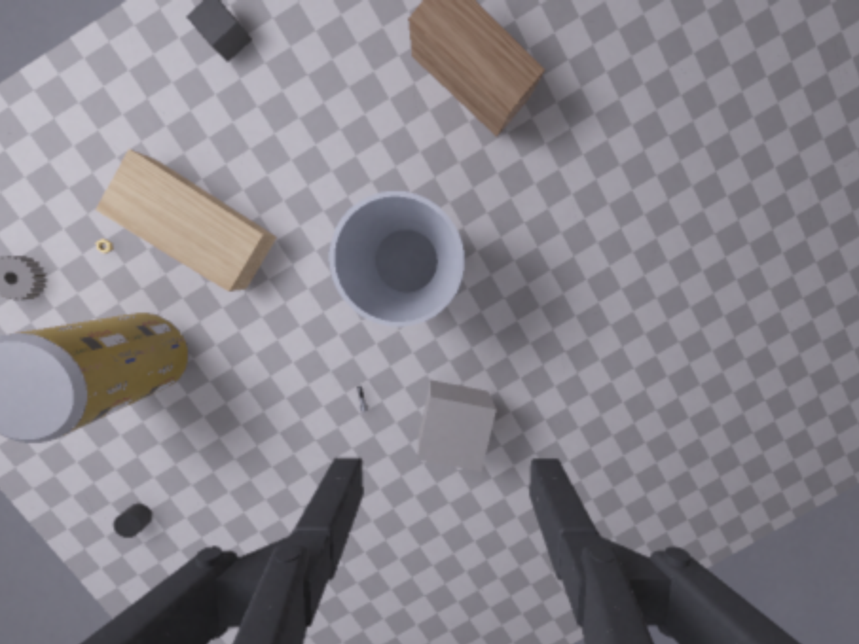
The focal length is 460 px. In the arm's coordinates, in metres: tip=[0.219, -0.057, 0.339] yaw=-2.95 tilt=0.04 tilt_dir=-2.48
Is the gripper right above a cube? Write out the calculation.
Cube: at (219, 29)
Going straight down, the gripper lands at: (438, 338)
Gap right in the picture ≈ -0.155 m
Gap up in the picture ≈ 0.224 m
Picture right, in the arm's axes = (cos(yaw), sin(yaw)) = (cos(-2.95), sin(-2.95)) = (-0.982, -0.190)
Picture up, in the arm's axes = (-sin(yaw), cos(yaw)) = (0.190, -0.982)
Move = gap right × picture right + gap up × picture up = -0.155 × (-0.982, -0.190) + 0.224 × (0.190, -0.982) = (0.195, -0.191) m
Target = tip + move = (0.219, -0.057) + (0.195, -0.191) = (0.414, -0.248) m
Length of the move = √(0.195² + (-0.191)²) = 0.273 m
Lined up (within 0.02 m)? 0.273 ≥ 0.02, so no
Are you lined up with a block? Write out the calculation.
Block: at (456, 425)
Going straight down, the gripper lands at: (438, 338)
Gap right in the picture ≈ 0.014 m
Gap up in the picture ≈ -0.060 m
Picture right, in the arm's axes = (cos(yaw), sin(yaw)) = (cos(-2.95), sin(-2.95)) = (-0.982, -0.190)
Picture up, in the arm's axes = (-sin(yaw), cos(yaw)) = (0.190, -0.982)
Move = gap right × picture right + gap up × picture up = 0.014 × (-0.982, -0.190) + (-0.060) × (0.190, -0.982) = (-0.025, 0.056) m
Target = tip + move = (0.219, -0.057) + (-0.025, 0.056) = (0.194, -0.001) m
Length of the move = √((-0.025)² + 0.056²) = 0.061 m
Lined up (within 0.02 m)? 0.061 ≥ 0.02, so no
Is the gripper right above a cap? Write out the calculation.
Cap: at (133, 519)
Going straight down, the gripper lands at: (438, 338)
Gap right in the picture ≈ -0.257 m
Gap up in the picture ≈ -0.155 m
Picture right, in the arm's axes = (cos(yaw), sin(yaw)) = (cos(-2.95), sin(-2.95)) = (-0.982, -0.190)
Picture up, in the arm's axes = (-sin(yaw), cos(yaw)) = (0.190, -0.982)
Move = gap right × picture right + gap up × picture up = -0.257 × (-0.982, -0.190) + (-0.155) × (0.190, -0.982) = (0.223, 0.201) m
Target = tip + move = (0.219, -0.057) + (0.223, 0.201) = (0.442, 0.144) m
Length of the move = √(0.223² + 0.201²) = 0.300 m
Lined up (within 0.02 m)? 0.300 ≥ 0.02, so no
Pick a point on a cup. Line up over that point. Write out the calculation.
Cup: at (397, 258)
Going straight down, the gripper lands at: (438, 338)
Gap right in the picture ≈ -0.034 m
Gap up in the picture ≈ 0.067 m
Picture right, in the arm's axes = (cos(yaw), sin(yaw)) = (cos(-2.95), sin(-2.95)) = (-0.982, -0.190)
Picture up, in the arm's axes = (-sin(yaw), cos(yaw)) = (0.190, -0.982)
Move = gap right × picture right + gap up × picture up = -0.034 × (-0.982, -0.190) + 0.067 × (0.190, -0.982) = (0.046, -0.059) m
Target = tip + move = (0.219, -0.057) + (0.046, -0.059) = (0.265, -0.116) m
Length of the move = √(0.046² + (-0.059)²) = 0.075 m
Lined up before the move (within 0.02 m)? 0.075 ≥ 0.02, so no
